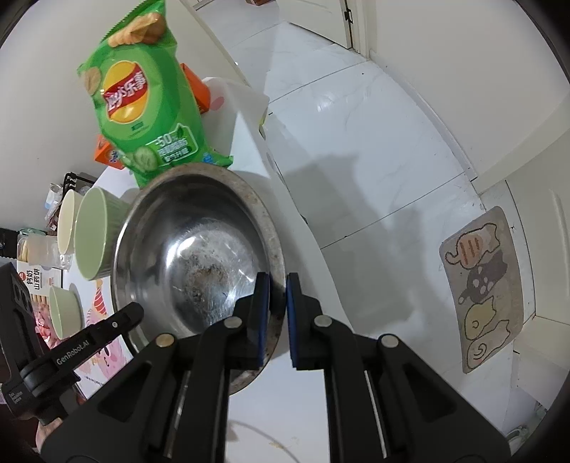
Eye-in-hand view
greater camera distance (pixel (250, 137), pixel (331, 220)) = Pixel (331, 220)
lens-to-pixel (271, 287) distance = 4.7 inches
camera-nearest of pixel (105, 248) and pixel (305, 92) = Pixel (105, 248)
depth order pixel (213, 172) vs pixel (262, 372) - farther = Pixel (262, 372)
